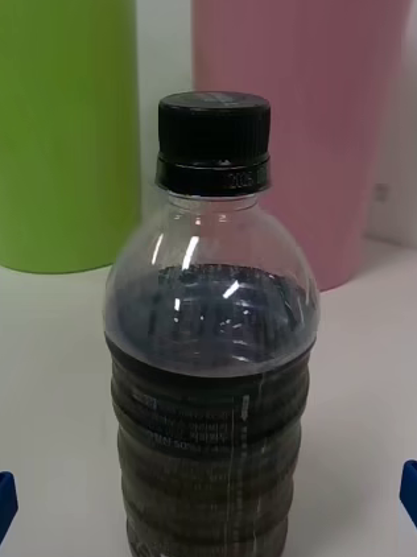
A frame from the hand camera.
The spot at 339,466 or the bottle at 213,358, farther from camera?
The spot at 339,466
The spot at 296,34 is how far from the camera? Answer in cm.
About 34.2 centimetres
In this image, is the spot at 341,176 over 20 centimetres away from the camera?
Yes
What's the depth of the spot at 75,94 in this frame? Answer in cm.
About 39.7 centimetres
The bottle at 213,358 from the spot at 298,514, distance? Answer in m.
About 0.139 metres
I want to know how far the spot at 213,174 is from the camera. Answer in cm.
About 13.5 centimetres
